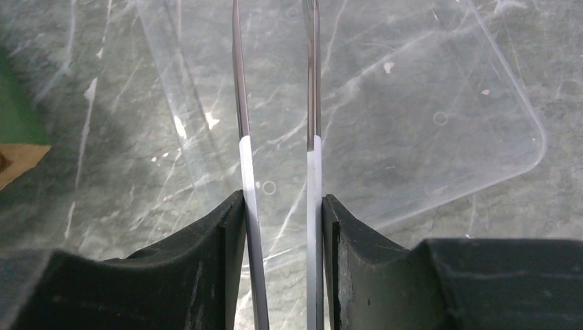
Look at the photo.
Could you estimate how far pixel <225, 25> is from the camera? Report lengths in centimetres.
Roughly 26.2 centimetres from the viewpoint.
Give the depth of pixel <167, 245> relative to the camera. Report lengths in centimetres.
Maybe 8.4 centimetres.
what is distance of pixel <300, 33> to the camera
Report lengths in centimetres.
Depth: 25.2 centimetres.
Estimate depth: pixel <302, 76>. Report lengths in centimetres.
About 24.7 centimetres.
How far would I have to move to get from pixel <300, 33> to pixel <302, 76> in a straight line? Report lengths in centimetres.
Around 3.9 centimetres, point to point.
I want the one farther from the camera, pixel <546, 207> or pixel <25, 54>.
Pixel <25, 54>, I'd say.
